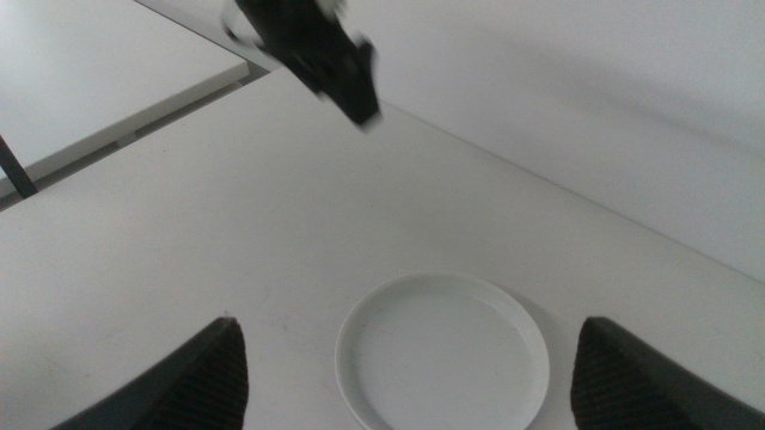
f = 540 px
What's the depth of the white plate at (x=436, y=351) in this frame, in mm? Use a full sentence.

The white plate at (x=436, y=351) lies at roughly 505 mm from the camera.

